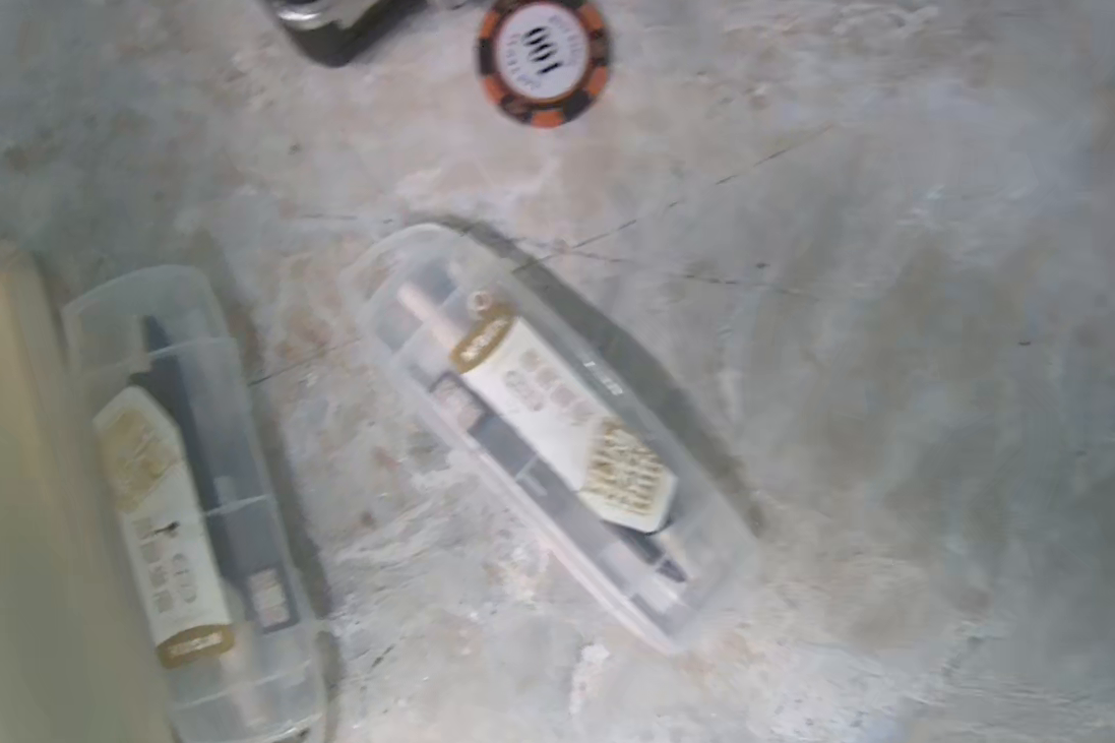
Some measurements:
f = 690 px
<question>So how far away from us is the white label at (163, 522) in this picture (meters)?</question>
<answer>Somewhere near 0.189 meters.</answer>
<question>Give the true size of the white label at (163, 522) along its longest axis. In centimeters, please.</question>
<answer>Probably 7.3 centimeters.</answer>
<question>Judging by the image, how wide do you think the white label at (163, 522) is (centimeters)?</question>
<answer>Best guess: 2.3 centimeters.</answer>
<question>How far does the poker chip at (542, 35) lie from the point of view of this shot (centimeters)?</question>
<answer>20.9 centimeters from the camera.</answer>
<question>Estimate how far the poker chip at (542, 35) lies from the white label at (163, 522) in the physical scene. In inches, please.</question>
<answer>Around 6.8 inches, point to point.</answer>
